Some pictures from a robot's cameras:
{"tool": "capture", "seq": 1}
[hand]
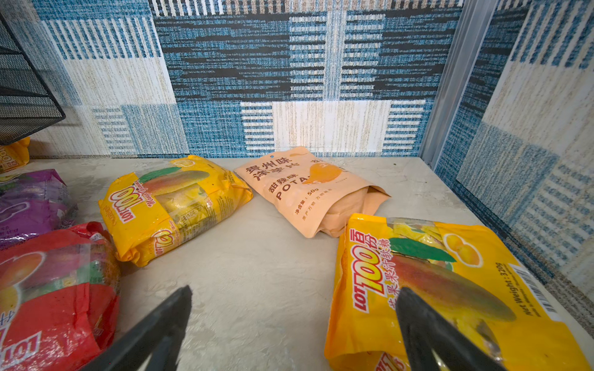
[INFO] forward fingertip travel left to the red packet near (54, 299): 46 mm
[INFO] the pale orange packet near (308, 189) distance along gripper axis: 179 mm
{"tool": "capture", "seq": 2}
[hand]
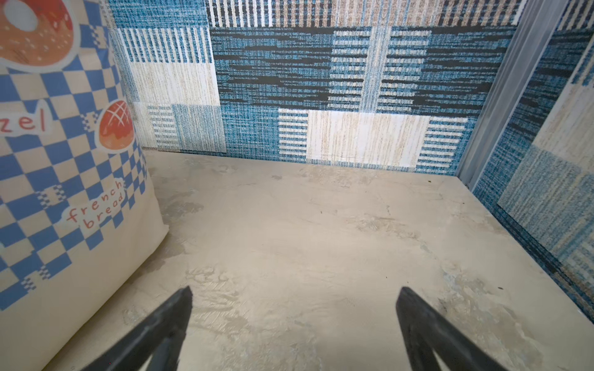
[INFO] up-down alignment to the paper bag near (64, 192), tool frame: up 21 mm
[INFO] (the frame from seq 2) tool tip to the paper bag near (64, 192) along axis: 60 mm
